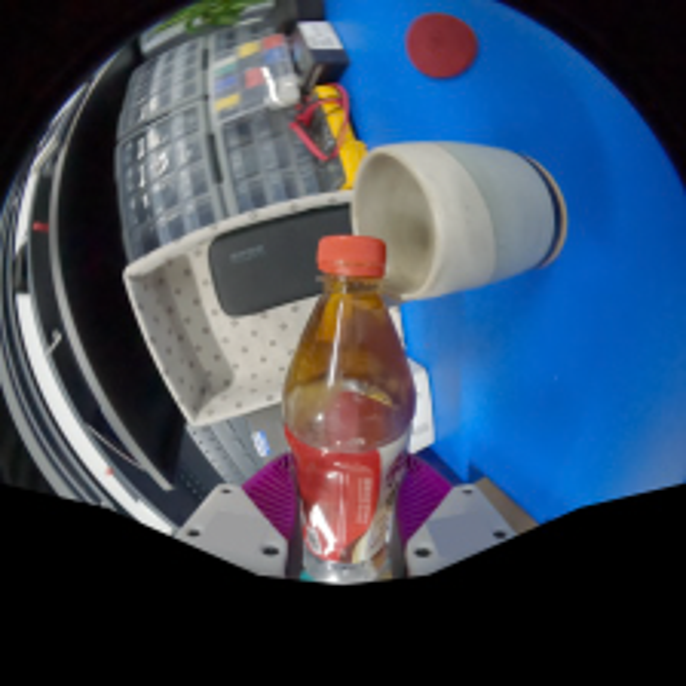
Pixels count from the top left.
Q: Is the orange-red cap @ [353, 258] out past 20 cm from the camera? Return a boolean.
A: False
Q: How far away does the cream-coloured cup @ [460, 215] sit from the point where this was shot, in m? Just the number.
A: 0.079
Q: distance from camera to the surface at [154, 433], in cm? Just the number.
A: 34.3
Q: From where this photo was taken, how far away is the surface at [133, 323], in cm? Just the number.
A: 39.0
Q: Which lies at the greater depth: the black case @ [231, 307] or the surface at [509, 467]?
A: black case @ [231, 307]
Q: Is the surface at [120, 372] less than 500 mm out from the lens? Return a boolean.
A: True
